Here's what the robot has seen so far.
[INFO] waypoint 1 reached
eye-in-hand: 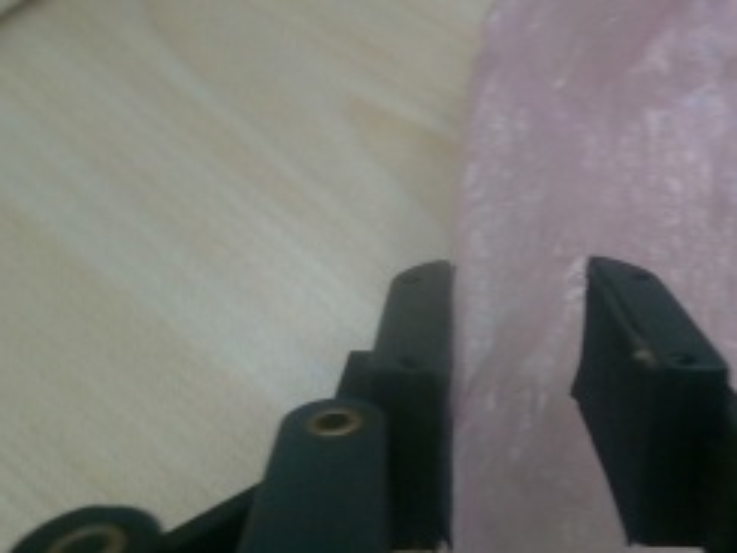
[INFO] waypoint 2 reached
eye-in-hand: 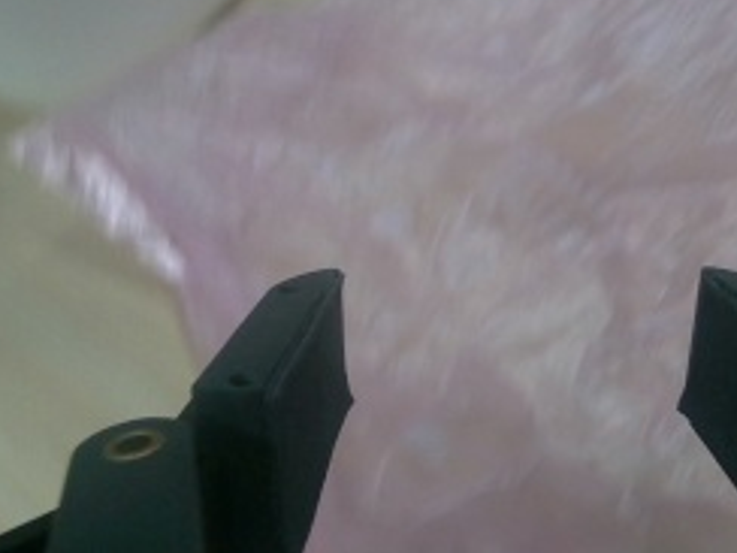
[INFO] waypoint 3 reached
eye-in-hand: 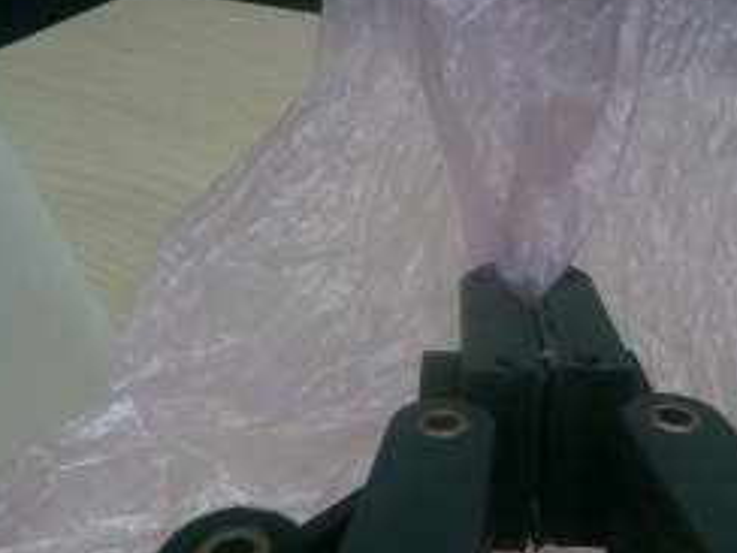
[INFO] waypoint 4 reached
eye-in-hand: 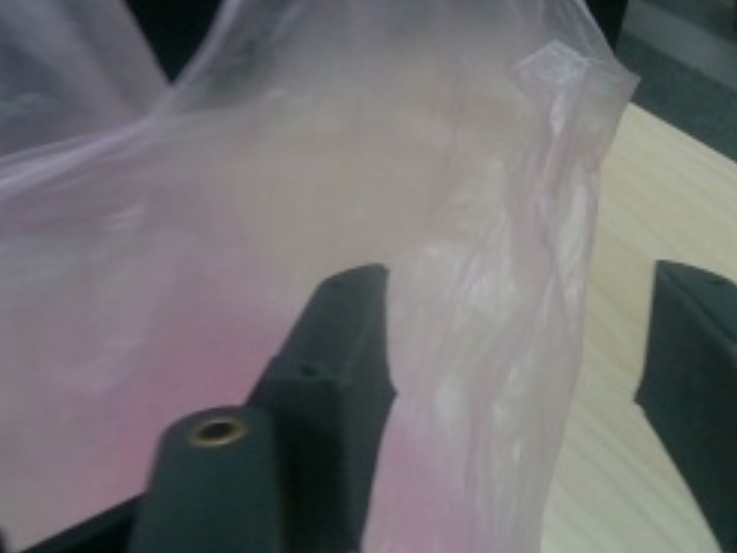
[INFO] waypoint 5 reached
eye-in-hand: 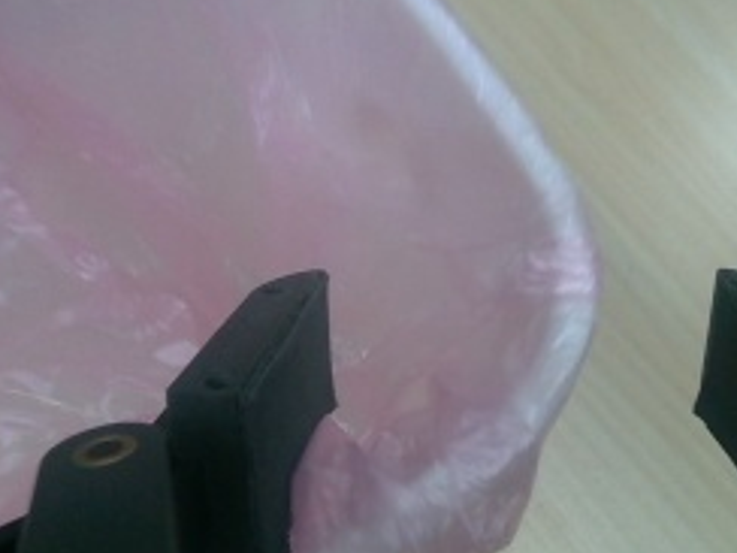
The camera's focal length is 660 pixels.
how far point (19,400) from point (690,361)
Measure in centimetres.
The real-world distance between point (19,400) and point (690,361) is approximately 24.6 centimeters.
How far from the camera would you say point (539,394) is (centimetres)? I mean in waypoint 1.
Point (539,394) sits 11.2 centimeters from the camera.
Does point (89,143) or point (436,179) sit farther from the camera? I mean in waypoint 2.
Of point (89,143) and point (436,179), the camera is farther from point (89,143).
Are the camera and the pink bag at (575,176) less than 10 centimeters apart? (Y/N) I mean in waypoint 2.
N
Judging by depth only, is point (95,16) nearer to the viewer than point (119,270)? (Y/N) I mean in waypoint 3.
N
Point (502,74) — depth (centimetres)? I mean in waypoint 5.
The distance between the lens and point (502,74) is 29.7 centimeters.
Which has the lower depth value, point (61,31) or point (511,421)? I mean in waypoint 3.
In the depth comparison of point (61,31) and point (511,421), the closer one is point (511,421).
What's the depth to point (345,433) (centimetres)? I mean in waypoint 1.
The z-distance from the camera to point (345,433) is 6.9 centimeters.
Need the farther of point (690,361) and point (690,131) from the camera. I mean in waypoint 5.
Comparing point (690,131) and point (690,361), the more distant object is point (690,131).
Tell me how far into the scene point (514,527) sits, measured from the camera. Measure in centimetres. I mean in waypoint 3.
In camera coordinates, point (514,527) has a depth of 8.1 centimeters.
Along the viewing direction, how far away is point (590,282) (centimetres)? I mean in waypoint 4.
The picture puts point (590,282) at a depth of 36.2 centimeters.
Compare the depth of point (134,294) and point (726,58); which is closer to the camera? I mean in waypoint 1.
In the depth comparison of point (134,294) and point (726,58), the closer one is point (134,294).
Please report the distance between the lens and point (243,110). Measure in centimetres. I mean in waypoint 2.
The estimated depth of point (243,110) from the camera is 20.7 centimeters.
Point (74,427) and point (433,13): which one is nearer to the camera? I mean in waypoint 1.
Point (74,427) and point (433,13) differ in depth, and the closer of them is point (74,427).
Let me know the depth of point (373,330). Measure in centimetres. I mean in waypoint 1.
The camera depth at point (373,330) is 13.5 centimeters.
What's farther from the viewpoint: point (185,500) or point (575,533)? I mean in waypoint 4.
When point (185,500) and point (575,533) are compared by camera distance, the farther is point (575,533).
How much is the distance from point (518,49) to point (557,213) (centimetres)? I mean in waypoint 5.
In the real scene, point (518,49) and point (557,213) are separated by 23.4 centimeters, point to point.
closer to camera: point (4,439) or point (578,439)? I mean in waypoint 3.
Of point (4,439) and point (578,439), the shallower in depth is point (578,439).
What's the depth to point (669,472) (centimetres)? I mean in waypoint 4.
The camera's distance to point (669,472) comes out to 28.5 centimeters.
